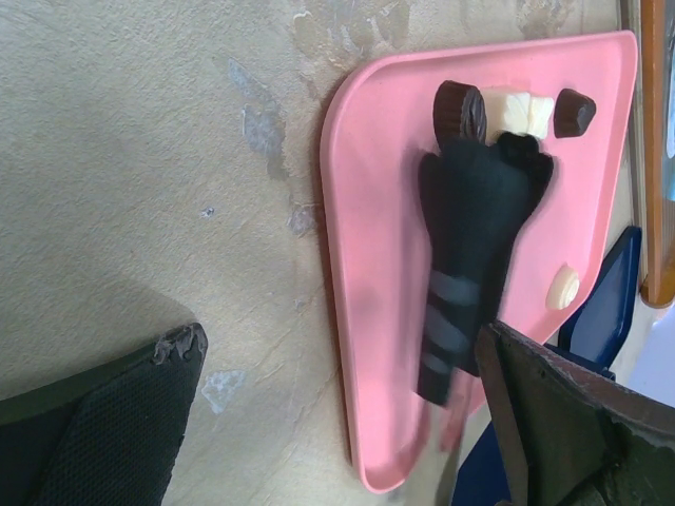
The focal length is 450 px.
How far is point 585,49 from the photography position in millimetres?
281

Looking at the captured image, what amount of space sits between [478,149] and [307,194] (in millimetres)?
74

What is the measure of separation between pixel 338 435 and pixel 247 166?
0.466ft

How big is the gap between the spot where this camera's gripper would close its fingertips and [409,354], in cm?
10.3

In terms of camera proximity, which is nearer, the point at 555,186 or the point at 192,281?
the point at 192,281

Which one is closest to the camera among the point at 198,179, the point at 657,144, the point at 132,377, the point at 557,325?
the point at 132,377

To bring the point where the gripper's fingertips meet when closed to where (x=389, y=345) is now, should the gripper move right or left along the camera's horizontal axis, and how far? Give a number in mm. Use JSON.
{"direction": "right", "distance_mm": 22}

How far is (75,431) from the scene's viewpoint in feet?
0.287

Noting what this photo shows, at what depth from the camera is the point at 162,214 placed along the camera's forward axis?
0.136 meters

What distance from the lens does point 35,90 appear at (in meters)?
0.109

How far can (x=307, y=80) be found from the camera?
0.510 ft

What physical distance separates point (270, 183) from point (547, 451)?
11.5cm

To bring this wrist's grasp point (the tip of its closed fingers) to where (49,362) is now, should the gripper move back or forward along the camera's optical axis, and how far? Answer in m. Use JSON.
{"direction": "back", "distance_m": 0.021}

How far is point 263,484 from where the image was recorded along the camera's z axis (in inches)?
7.68

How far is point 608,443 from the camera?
7.4 centimetres

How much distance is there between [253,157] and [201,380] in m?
0.078

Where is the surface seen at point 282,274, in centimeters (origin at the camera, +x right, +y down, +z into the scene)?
(-2.0, 0.8, 17.2)

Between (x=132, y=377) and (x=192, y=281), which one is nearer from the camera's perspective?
(x=132, y=377)

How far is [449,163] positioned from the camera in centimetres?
18.6

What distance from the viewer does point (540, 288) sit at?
341 mm

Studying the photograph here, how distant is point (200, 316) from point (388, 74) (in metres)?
0.114

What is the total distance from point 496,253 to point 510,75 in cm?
10.6

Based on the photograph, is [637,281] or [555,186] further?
[637,281]

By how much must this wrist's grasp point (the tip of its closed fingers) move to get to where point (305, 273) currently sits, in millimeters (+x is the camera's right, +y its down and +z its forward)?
(-17, -18, 31)

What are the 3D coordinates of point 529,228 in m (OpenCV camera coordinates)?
(0.131, -0.017, 0.299)

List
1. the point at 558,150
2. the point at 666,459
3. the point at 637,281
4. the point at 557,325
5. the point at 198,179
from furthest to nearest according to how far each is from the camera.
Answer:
1. the point at 637,281
2. the point at 557,325
3. the point at 558,150
4. the point at 198,179
5. the point at 666,459

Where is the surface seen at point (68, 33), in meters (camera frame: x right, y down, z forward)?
(-0.062, -0.051, 0.110)
